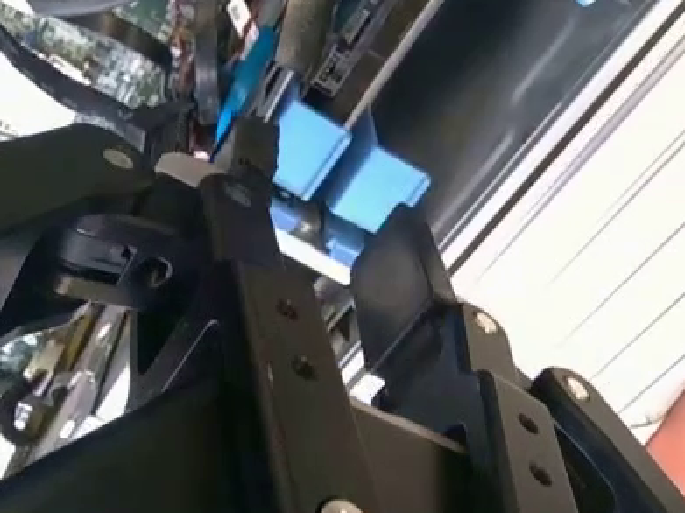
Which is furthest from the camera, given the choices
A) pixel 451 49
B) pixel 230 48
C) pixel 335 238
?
pixel 451 49

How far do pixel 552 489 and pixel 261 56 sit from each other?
19.7cm

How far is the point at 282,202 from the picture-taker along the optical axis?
0.709 ft

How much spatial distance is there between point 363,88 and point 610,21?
0.071 metres

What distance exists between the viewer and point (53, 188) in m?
0.093

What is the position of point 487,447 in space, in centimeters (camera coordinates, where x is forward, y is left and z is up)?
(9.2, -1.9, -2.5)

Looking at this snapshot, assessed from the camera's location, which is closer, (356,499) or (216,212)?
(356,499)

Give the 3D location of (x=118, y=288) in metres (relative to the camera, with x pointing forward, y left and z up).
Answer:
(0.107, 0.035, -0.005)

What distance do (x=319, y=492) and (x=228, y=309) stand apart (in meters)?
0.029

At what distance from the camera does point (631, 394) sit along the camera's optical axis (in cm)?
49.3

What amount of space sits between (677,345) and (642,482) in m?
0.409

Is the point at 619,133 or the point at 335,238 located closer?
the point at 335,238

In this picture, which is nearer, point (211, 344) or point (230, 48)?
point (211, 344)

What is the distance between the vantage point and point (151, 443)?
71 millimetres

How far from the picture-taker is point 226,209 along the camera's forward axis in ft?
0.366

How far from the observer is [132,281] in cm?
10.8

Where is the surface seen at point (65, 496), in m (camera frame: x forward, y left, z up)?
(0.061, 0.025, -0.021)

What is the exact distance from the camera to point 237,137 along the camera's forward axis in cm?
13.4

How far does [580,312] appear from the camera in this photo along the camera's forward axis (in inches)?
17.66

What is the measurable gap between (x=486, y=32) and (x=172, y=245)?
0.659ft

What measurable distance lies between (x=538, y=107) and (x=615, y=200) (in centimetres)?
21.4

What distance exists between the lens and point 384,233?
0.156m

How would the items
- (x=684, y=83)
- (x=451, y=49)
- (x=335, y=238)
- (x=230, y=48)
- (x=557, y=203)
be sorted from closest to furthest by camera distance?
(x=335, y=238), (x=230, y=48), (x=451, y=49), (x=684, y=83), (x=557, y=203)
